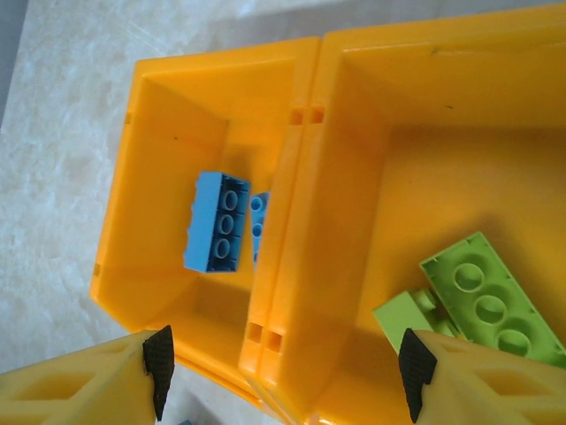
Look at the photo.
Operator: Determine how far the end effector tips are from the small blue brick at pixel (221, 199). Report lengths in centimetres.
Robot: 14.5
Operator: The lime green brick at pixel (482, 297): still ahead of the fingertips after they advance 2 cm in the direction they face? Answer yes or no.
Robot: yes
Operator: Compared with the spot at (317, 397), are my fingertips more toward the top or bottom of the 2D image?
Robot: top
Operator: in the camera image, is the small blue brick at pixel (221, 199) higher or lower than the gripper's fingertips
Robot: higher
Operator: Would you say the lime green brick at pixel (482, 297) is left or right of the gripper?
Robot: right
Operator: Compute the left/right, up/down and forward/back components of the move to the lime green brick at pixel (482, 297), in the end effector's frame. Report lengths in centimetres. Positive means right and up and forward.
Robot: 8.8, -2.7, 5.3
